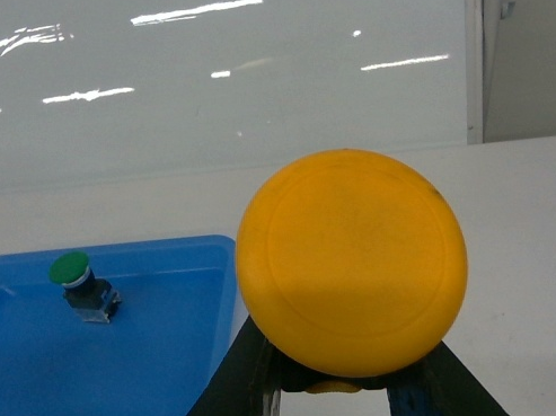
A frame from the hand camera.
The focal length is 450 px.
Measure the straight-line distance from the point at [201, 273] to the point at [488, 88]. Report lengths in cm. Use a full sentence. The distance separating the point at [201, 273] and the point at [488, 88] is roughly 43.8 cm.
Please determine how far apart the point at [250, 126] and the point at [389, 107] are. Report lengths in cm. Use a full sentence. distance from the point at [250, 126] to the point at [389, 107] is roughly 19.0 cm
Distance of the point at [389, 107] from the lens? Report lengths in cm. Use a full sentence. The point at [389, 107] lies at roughly 59.2 cm from the camera.
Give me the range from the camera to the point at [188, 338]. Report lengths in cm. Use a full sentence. The distance from the camera to the point at [188, 338] is 42.8 cm.
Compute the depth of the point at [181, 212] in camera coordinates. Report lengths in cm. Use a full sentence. The distance between the lens and the point at [181, 212] is 58.0 cm.
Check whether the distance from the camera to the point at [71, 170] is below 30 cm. no
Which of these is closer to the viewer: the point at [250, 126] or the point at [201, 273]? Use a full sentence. Of the point at [250, 126] and the point at [201, 273], the one in front from the camera's view is the point at [201, 273].
